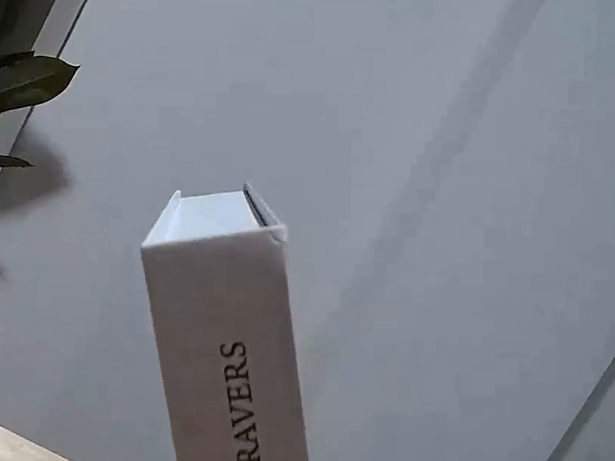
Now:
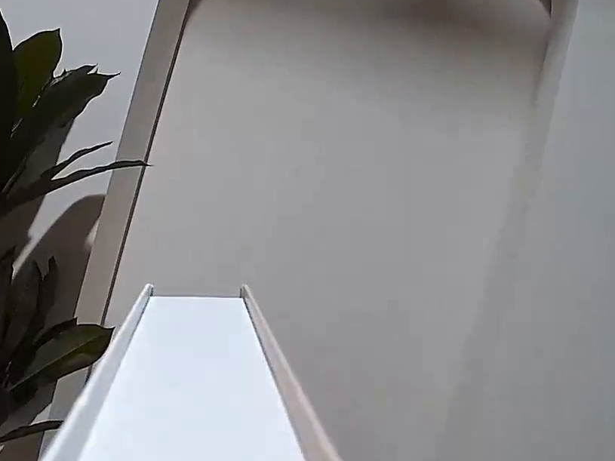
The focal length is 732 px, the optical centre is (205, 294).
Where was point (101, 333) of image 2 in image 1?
[60, 69]
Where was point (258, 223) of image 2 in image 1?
[239, 2]
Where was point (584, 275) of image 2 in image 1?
[546, 132]
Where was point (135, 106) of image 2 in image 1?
out of view
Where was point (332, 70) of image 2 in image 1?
out of view
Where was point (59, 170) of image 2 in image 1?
out of view
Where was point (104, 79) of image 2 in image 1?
out of view
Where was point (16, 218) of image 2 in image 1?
out of view
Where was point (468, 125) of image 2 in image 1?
out of view
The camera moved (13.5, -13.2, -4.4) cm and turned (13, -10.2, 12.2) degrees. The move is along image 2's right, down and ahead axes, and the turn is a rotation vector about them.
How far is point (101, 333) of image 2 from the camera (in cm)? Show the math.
Same point in image 1: (60, 69)
Lens distortion: small
Corrected for the turn = (60, 69) rotated by (-13, 10.2, -12.2) degrees = (170, 264)
Disparity in x = 170 - 101 = 69 px
Pixels from centre = 170 - 205 = -35 px
Depth = (focal length · move right - pixels from centre · move ahead) / disparity = (732 · 13.5 - (-35) · (-4.4)) / 69 = (9882 - 154) / 69 = 9728 / 69 = 141.0 cm
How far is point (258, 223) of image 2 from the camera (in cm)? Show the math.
Same point in image 1: (239, 2)
Lens distortion: small
Corrected for the turn = (239, 2) rotated by (-13, 10.2, -12.2) degrees = (322, 163)
Disparity in x = 322 - 258 = 64 px
Pixels from centre = 322 - 205 = 117 px
Depth = (focal length · move right - pixels from centre · move ahead) / disparity = (732 · 13.5 - 117 · (-4.4)) / 64 = (9882 - (-514.8)) / 64 = 10396.8 / 64 = 162.4 cm
